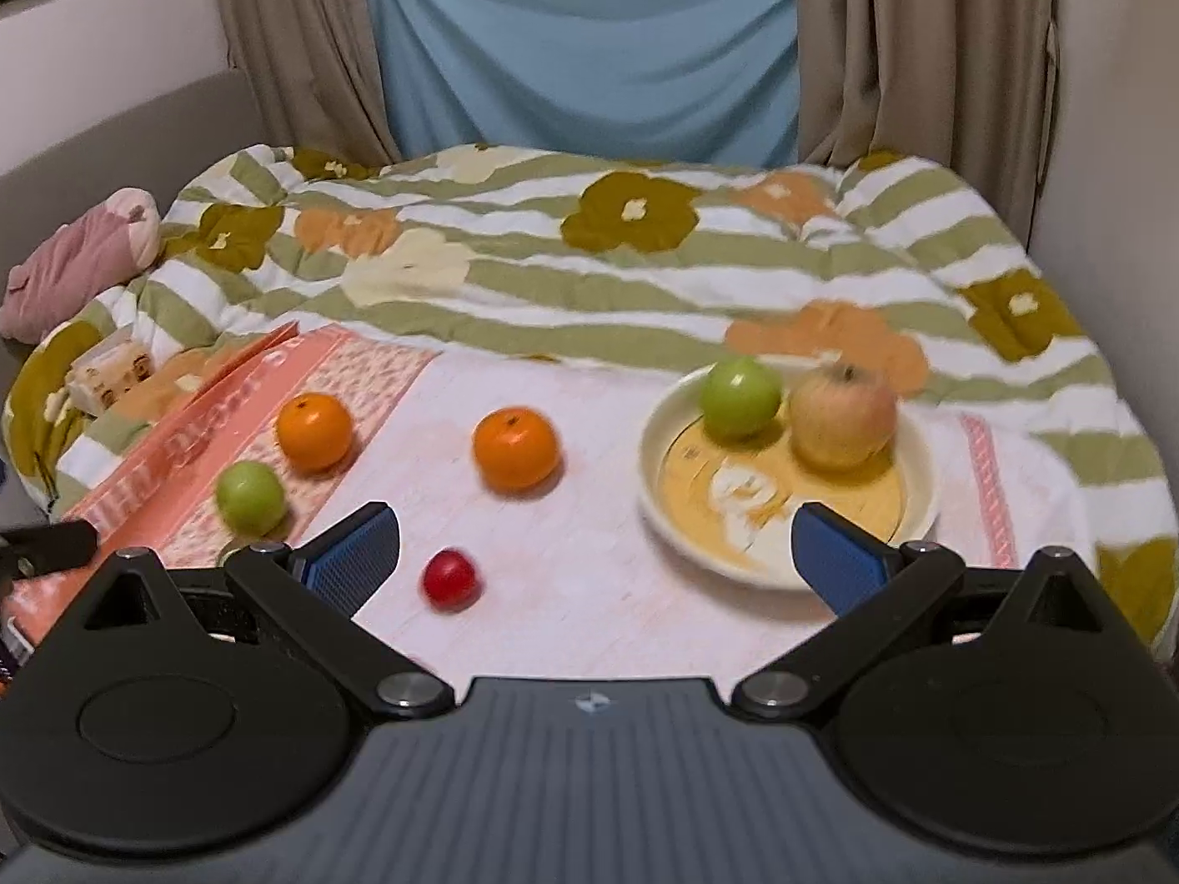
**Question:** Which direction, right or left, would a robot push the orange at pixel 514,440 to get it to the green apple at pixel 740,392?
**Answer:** Right.

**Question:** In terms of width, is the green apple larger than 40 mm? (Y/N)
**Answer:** Y.

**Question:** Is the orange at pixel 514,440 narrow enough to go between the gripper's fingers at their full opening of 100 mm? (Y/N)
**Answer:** Y.

